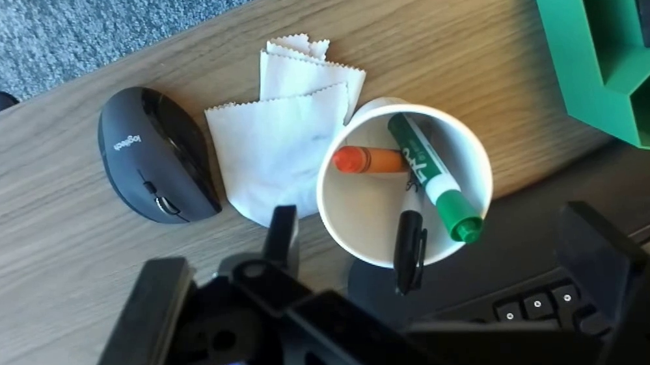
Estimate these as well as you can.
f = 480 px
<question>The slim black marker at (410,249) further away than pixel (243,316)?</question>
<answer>Yes</answer>
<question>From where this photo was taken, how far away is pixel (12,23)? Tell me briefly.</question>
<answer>About 106.9 centimetres from the camera.</answer>
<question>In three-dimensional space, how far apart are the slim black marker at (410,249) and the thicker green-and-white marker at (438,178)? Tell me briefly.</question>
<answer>Roughly 4.2 centimetres.</answer>
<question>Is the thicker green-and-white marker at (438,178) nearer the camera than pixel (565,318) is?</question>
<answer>Yes</answer>
